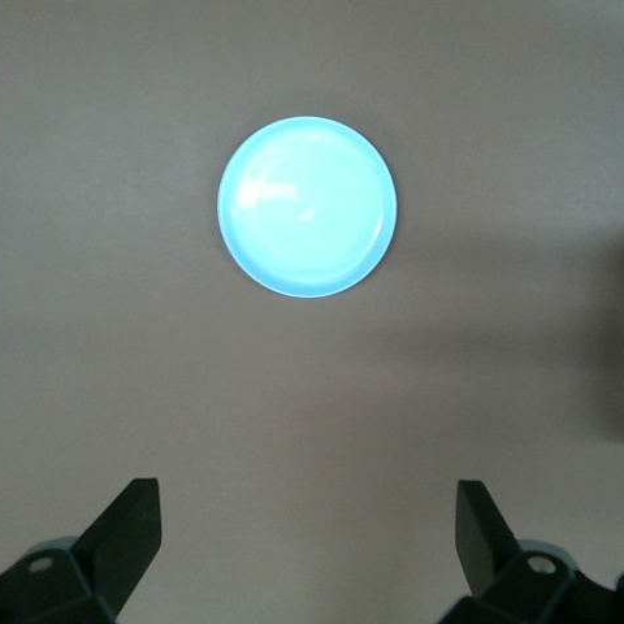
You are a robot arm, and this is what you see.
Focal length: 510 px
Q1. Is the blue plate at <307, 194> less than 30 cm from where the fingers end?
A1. No.

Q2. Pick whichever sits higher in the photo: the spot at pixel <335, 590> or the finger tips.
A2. The finger tips.

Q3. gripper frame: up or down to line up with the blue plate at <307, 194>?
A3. Up.

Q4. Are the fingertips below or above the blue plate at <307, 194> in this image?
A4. Below.

